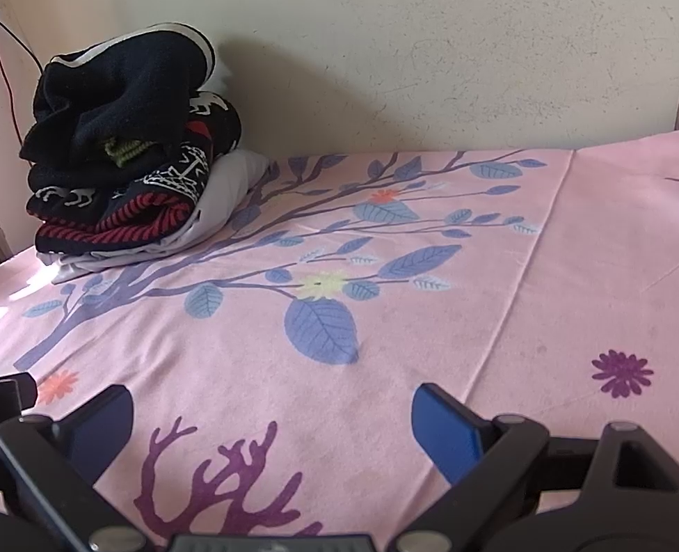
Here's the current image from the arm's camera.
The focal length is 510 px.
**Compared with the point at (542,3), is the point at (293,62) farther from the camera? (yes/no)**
Yes.

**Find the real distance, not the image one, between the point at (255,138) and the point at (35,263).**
11.0 inches.

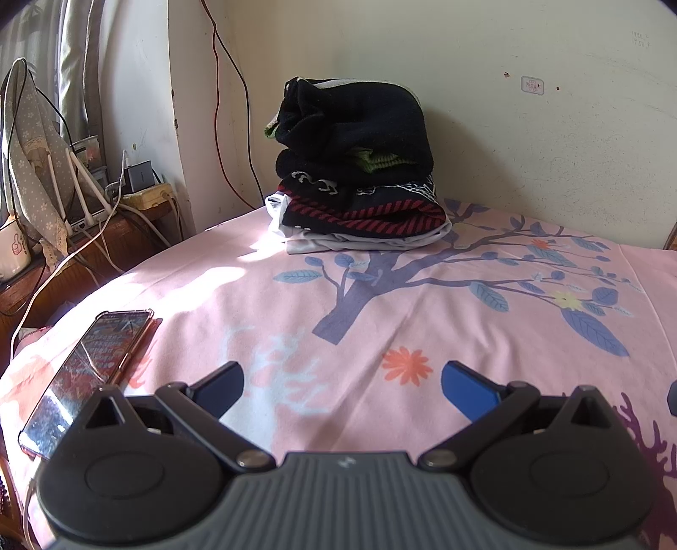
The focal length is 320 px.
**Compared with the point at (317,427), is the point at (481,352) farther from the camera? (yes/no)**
Yes.

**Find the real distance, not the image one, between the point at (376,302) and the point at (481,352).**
3.7 inches.

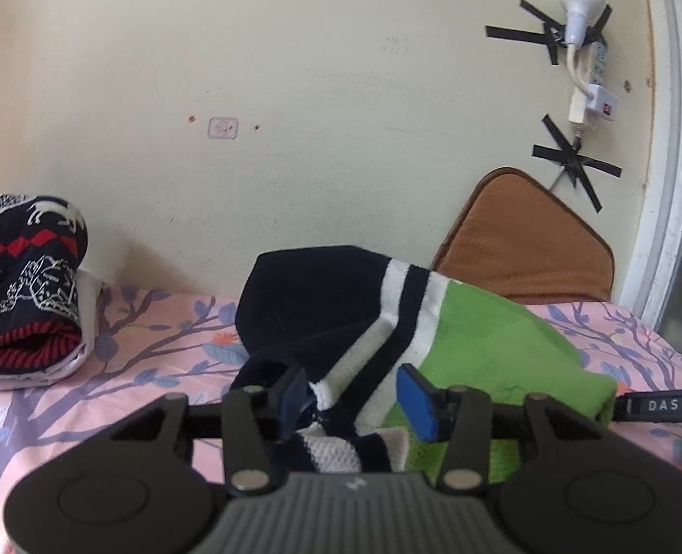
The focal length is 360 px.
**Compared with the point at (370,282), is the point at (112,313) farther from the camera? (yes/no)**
Yes.

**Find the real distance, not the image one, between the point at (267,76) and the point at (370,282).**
10.4 inches.

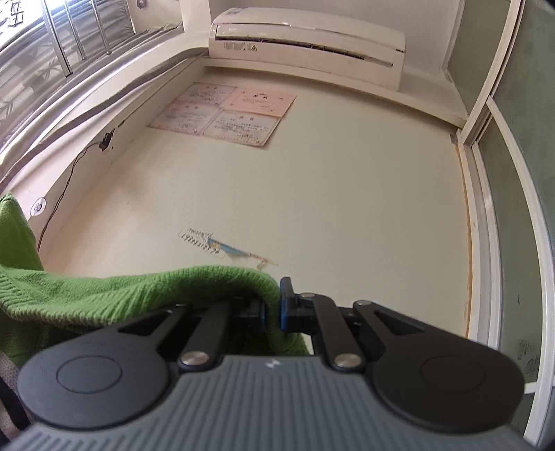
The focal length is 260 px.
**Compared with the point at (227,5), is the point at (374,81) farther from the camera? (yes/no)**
No.

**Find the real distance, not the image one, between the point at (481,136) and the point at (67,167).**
61.0 inches.

